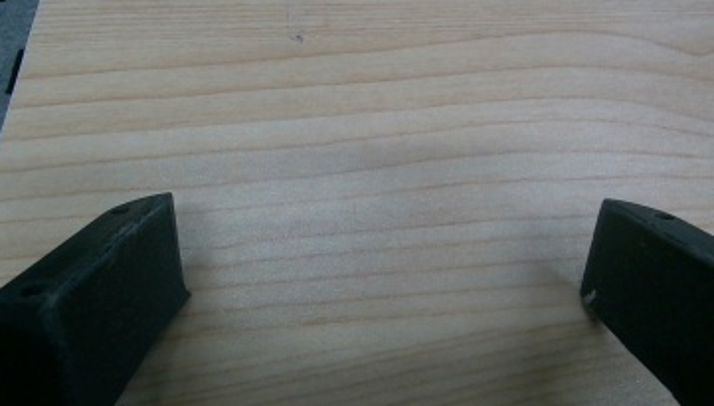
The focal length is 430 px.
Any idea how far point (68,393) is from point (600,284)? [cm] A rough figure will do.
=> 9 centimeters
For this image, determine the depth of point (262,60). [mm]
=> 126 millimeters
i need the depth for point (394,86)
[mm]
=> 124 millimeters
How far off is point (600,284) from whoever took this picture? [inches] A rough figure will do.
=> 3 inches
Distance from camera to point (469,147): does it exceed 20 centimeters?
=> no
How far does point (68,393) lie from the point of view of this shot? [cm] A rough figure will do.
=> 6 centimeters
